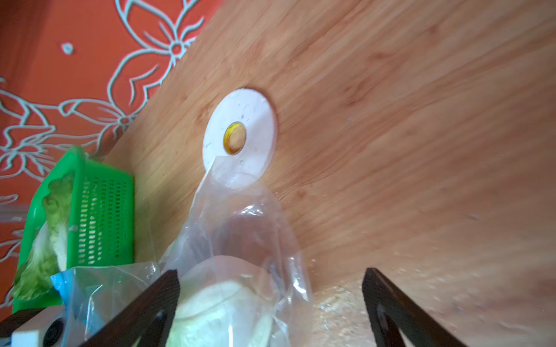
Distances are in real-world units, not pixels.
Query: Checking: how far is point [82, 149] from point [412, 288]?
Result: 48.4 centimetres
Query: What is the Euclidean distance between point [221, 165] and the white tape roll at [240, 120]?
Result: 6.0 centimetres
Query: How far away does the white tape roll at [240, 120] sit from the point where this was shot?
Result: 25.1 centimetres
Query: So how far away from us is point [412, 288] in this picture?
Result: 14.1 centimetres
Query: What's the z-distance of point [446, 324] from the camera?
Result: 12.9 centimetres
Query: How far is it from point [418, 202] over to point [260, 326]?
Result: 15.2 centimetres
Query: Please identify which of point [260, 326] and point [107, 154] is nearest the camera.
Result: Point [260, 326]
